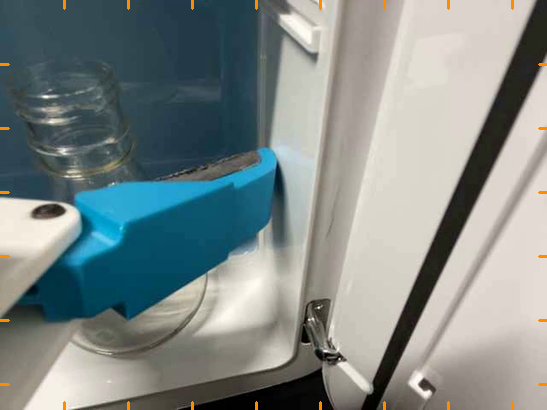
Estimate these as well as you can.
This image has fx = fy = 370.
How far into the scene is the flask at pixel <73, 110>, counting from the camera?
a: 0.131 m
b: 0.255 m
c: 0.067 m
a
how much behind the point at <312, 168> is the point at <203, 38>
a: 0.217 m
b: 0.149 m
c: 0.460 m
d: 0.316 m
b
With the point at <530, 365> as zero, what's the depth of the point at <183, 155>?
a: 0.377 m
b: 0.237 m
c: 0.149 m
b
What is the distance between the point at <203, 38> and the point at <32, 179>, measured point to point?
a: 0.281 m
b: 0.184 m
b
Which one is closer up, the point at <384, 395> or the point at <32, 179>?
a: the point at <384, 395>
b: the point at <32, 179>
a
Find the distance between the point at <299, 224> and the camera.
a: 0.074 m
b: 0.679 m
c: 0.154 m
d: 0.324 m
c
